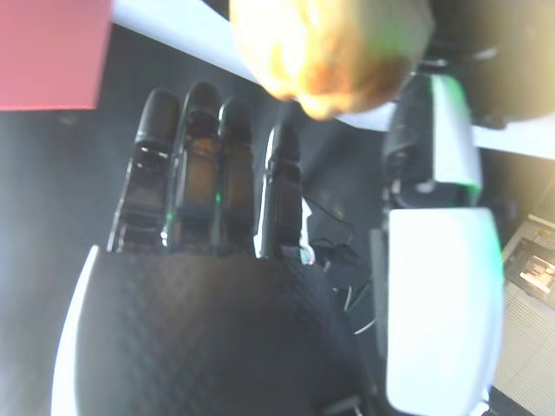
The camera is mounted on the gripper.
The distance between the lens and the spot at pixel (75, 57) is 7in.
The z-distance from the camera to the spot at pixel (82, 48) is 7in.
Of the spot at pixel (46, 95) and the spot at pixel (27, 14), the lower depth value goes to the spot at pixel (27, 14).
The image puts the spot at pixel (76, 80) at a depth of 7in.
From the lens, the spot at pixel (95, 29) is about 7in away.
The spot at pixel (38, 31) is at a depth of 5in.
